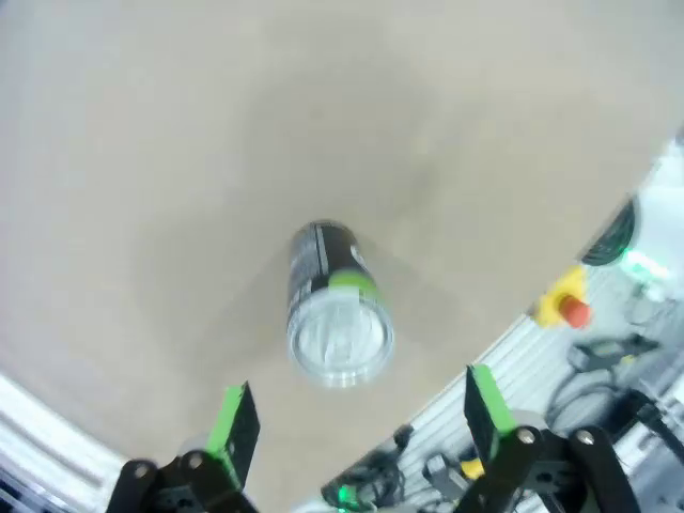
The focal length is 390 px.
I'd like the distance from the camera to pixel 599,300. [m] The camera is 0.549 meters from pixel 599,300.
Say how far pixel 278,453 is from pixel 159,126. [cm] Estimated: 36.3 centimeters.
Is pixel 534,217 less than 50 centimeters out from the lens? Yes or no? Yes.
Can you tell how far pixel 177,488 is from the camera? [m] That's 0.087 meters.
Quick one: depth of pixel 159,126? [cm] I'd estimate 26.0 centimeters.
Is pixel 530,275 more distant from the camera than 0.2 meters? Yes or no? Yes.
